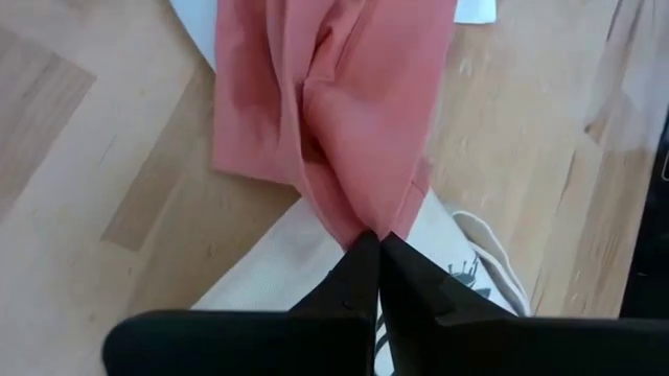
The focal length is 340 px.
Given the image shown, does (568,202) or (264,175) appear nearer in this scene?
(264,175)

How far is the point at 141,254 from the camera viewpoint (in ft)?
0.448

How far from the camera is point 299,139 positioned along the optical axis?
13.1 cm

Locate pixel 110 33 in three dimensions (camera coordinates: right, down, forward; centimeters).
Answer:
(-8.9, -6.2, 13.1)

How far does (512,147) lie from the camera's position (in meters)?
0.249

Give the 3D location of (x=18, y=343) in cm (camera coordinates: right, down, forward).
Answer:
(-11.3, 5.4, 11.9)

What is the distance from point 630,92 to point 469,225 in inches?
11.16

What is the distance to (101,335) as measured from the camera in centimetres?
13.0

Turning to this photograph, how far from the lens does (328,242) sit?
14.2 cm

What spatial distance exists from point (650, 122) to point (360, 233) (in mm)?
417

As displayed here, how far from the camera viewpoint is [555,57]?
0.904 feet

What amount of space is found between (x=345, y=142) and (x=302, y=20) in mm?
63

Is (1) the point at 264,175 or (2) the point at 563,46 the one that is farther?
(2) the point at 563,46

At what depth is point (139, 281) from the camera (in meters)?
0.136

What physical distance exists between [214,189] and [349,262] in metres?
0.091

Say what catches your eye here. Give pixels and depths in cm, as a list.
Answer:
- pink cloth [345, 104]: 14.4 cm

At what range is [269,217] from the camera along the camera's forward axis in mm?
161

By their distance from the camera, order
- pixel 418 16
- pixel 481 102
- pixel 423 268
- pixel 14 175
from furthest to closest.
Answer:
pixel 481 102
pixel 418 16
pixel 14 175
pixel 423 268
